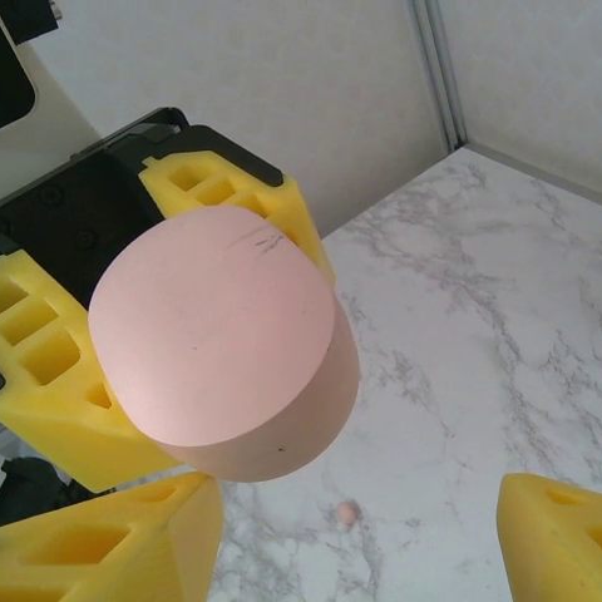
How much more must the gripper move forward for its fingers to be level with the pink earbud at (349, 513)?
26.8 cm
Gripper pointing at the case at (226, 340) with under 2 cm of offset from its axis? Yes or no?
no
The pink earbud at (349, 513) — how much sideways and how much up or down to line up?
left: 1.1 cm, then down: 31.3 cm
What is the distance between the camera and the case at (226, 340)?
8.1 cm
